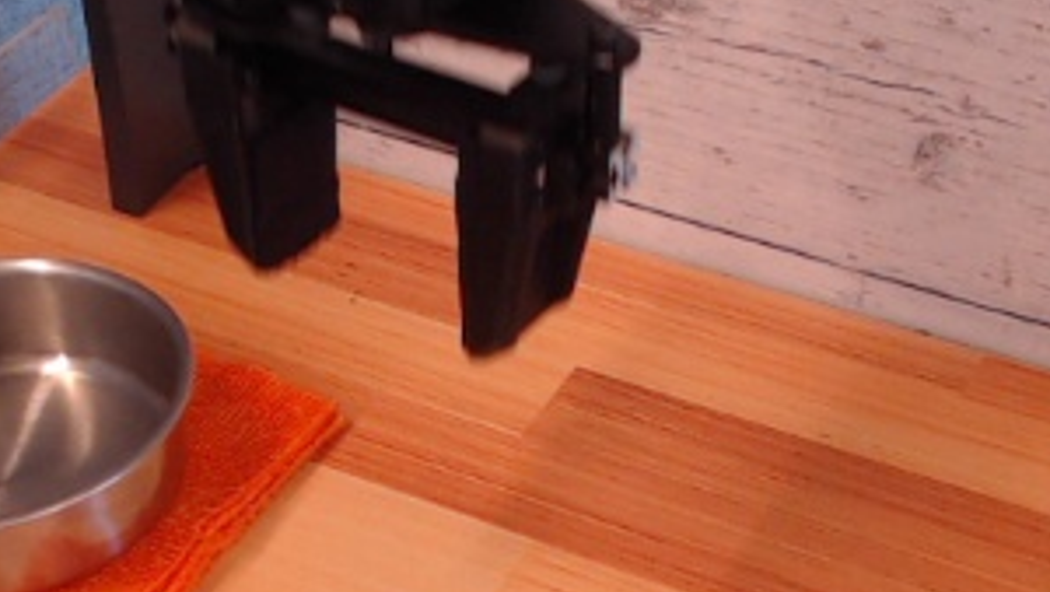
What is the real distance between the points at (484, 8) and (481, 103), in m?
0.018
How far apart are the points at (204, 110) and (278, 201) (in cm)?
2.6
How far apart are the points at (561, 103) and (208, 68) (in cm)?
7.3
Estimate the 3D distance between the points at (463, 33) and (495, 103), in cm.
2.0
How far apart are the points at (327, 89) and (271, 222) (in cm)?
3.6
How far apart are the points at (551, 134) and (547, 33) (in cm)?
1.7
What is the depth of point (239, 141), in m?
0.406
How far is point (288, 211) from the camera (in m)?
0.428
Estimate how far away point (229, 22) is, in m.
0.397
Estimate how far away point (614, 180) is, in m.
0.375
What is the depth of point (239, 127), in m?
0.404
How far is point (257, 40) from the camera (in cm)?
39.9
